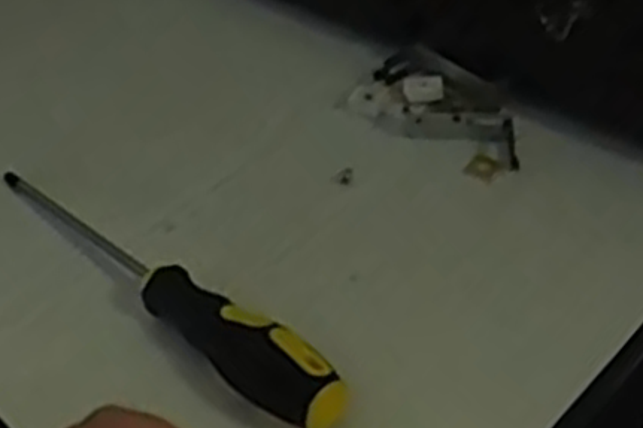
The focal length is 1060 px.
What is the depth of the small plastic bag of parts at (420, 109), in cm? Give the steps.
Edge pixels: (346, 96), (520, 166)
Physical size: about 9.1 cm
Apparent size = sqrt((520 - 346)^2 + (166 - 96)^2) = 188 px
Depth = focal length * physical size / apparent size = 1060 * 9.1 / 188 = 51.3 cm
